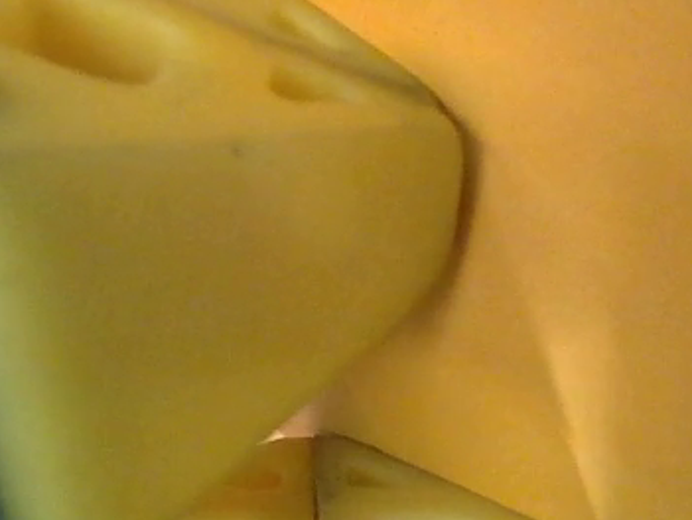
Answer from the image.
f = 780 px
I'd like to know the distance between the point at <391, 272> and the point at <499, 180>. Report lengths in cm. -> around 1.1 cm
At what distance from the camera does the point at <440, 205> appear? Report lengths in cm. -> around 6.2 cm
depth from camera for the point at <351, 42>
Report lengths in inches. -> around 2.5 in
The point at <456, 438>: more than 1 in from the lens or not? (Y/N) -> Y
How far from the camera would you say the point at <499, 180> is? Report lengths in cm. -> around 6.0 cm
